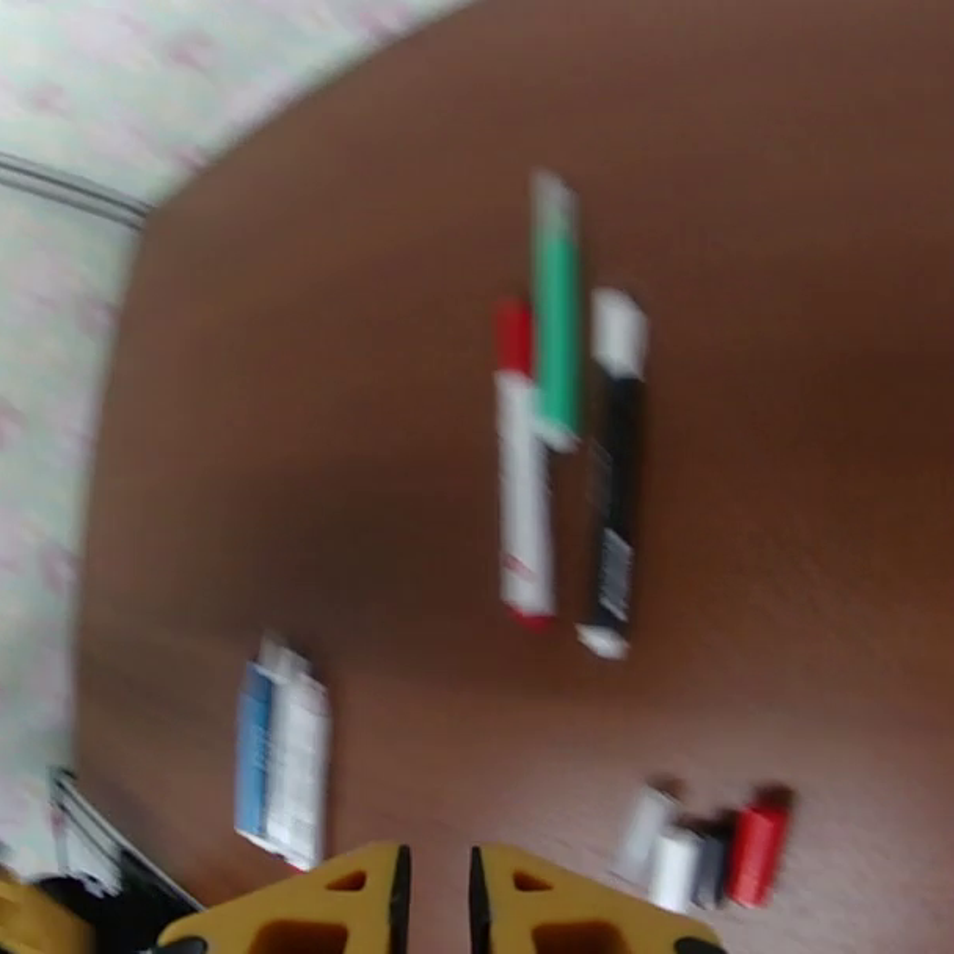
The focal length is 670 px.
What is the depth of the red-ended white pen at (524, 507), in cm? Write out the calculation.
Real span ≈ 14.7 cm
Endpoints: (518, 300), (528, 624)
Span in pixels = √((528 - 518)² + (624 - 300)²) = 324 px
Distance = focal length · real span / span in pixels = 670 · 14.7 / 324 = 30.4 cm
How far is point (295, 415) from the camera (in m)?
0.41
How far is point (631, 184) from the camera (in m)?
0.28
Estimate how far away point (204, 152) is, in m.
0.62
